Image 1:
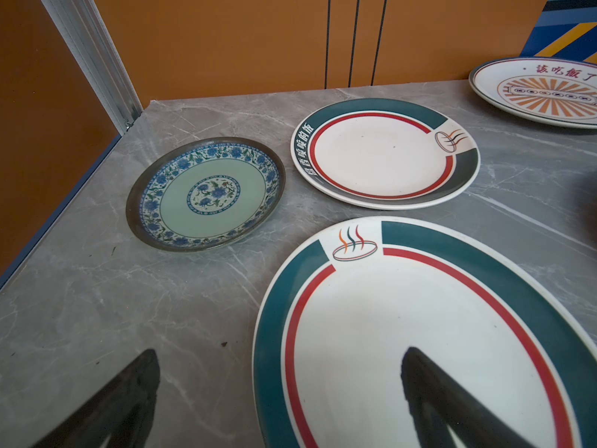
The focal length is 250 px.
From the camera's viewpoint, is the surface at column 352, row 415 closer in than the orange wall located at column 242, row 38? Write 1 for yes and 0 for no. 1
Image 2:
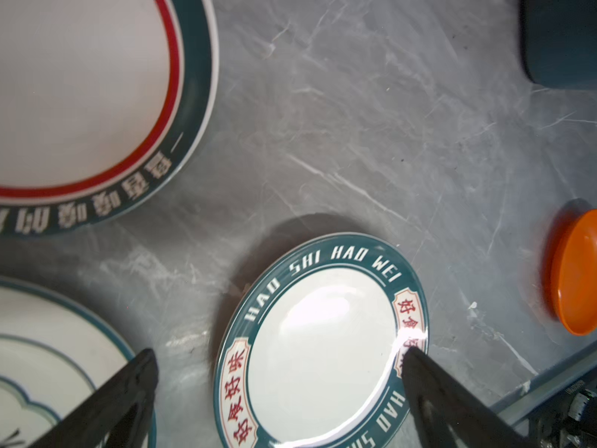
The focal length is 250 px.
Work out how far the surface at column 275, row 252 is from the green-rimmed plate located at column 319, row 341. 0.079m
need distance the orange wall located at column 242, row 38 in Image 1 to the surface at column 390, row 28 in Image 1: About 0.209m.
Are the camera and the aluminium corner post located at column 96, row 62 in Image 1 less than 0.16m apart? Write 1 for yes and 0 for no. 0
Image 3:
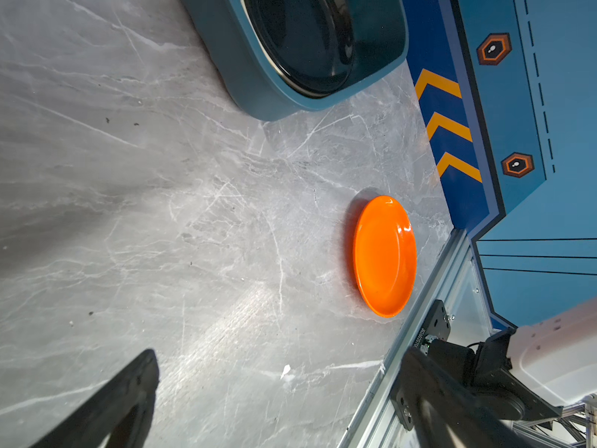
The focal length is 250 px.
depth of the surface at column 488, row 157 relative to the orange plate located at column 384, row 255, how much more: 0.150m more distance.
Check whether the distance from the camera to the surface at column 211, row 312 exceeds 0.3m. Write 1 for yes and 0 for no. 0
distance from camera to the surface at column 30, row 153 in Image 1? The surface at column 30, row 153 in Image 1 sits about 0.254m away.
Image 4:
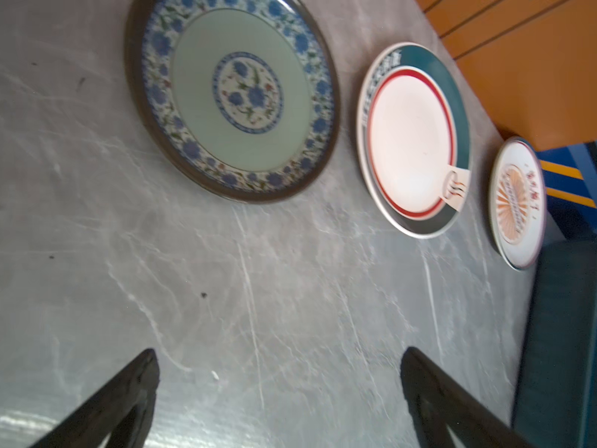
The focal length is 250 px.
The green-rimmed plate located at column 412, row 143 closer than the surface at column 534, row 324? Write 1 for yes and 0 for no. 1
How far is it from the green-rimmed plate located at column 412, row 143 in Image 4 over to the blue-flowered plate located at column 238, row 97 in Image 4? Roughly 0.194m.
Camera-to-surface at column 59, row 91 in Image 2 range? Estimated at 0.121m.
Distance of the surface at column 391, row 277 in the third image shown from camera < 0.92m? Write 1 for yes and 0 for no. 1
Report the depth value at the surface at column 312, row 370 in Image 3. Maybe 0.271m.
